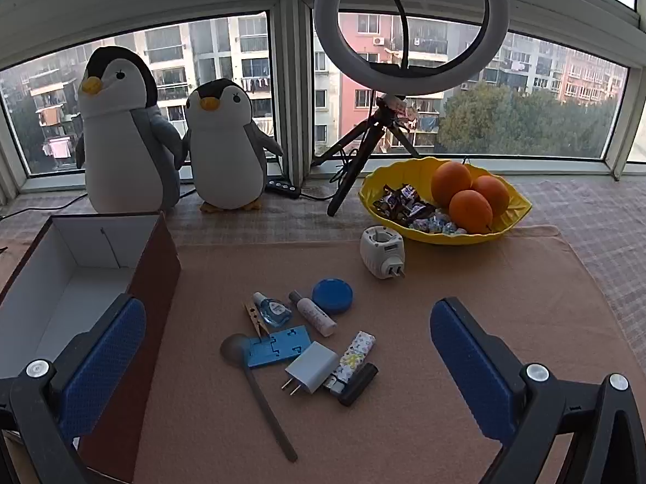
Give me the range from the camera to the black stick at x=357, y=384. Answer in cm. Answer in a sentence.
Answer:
Along the camera's viewing axis, the black stick at x=357, y=384 is 30.1 centimeters out.
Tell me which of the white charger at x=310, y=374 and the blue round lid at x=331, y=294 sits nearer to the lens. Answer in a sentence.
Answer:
Between the white charger at x=310, y=374 and the blue round lid at x=331, y=294, the lens is nearest to the white charger.
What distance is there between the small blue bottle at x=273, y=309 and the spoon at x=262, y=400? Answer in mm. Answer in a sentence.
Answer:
In the real scene, the small blue bottle at x=273, y=309 and the spoon at x=262, y=400 are separated by 113 millimeters, point to point.
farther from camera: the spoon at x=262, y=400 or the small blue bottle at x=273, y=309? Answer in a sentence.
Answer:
As for the spoon at x=262, y=400 and the small blue bottle at x=273, y=309, the farther away is the small blue bottle.
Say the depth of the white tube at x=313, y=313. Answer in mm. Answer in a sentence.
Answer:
The z-distance from the camera to the white tube at x=313, y=313 is 376 millimeters.
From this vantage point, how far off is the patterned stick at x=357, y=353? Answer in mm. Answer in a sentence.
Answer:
The range from the camera to the patterned stick at x=357, y=353 is 336 millimeters.
